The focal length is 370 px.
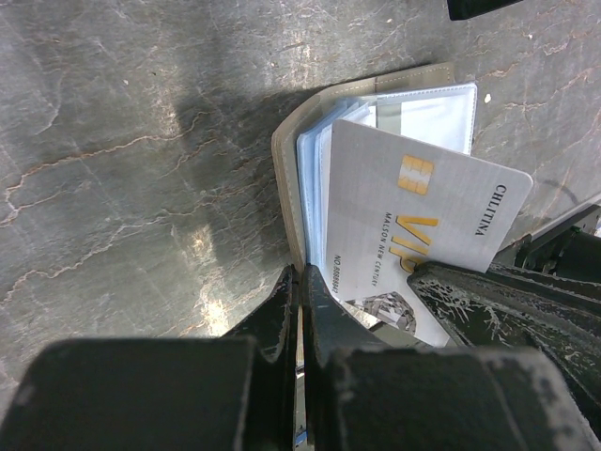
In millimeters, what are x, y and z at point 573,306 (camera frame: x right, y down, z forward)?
(73, 22, 99)

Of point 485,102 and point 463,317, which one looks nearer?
point 463,317

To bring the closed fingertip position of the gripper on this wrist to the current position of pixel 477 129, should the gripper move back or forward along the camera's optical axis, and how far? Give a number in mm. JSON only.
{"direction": "forward", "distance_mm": 110}

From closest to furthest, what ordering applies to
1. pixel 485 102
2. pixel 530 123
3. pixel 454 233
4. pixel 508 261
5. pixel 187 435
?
1. pixel 187 435
2. pixel 454 233
3. pixel 485 102
4. pixel 530 123
5. pixel 508 261

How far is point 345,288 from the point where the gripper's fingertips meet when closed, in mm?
20

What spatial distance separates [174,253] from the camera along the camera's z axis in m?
0.158

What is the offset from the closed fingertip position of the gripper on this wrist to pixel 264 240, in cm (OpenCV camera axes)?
(-1.9, -1.3, 3.5)

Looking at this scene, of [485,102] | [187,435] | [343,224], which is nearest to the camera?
[187,435]

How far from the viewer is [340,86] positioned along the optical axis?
17.6cm

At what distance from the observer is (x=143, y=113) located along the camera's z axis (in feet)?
0.430

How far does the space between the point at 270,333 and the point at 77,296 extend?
0.326ft

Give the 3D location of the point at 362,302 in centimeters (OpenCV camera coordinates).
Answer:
(2.3, 3.1, 15.2)

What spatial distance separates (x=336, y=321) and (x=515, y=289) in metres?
0.056

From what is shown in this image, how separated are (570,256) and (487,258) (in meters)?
0.390

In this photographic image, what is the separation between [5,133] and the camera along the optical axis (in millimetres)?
111

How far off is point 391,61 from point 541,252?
32.3 cm

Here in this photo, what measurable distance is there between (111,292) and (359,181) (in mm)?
108

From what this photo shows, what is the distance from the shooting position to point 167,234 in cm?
15.3

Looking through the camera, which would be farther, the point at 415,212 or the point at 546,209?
the point at 546,209

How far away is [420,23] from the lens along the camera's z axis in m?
0.193

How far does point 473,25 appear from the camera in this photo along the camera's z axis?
0.716ft

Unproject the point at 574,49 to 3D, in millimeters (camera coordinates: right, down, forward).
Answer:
(222, -147, 302)

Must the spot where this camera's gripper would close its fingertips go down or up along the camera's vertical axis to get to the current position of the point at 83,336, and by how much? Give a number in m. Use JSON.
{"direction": "down", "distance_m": 0.025}

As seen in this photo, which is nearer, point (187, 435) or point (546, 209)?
point (187, 435)

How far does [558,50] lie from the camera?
0.286 meters

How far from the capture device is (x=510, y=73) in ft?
0.849
